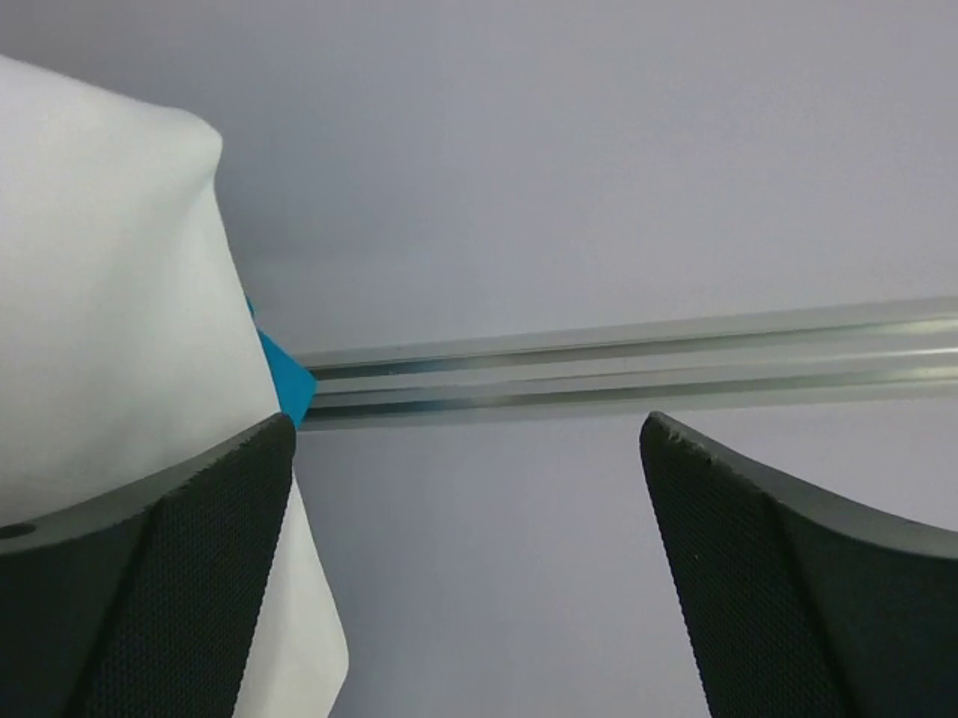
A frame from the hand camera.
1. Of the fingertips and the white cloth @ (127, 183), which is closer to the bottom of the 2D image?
The fingertips.
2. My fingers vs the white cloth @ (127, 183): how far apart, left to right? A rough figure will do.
7 cm left.
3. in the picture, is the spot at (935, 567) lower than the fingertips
Yes.
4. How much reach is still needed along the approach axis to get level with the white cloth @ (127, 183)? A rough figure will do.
2 cm.
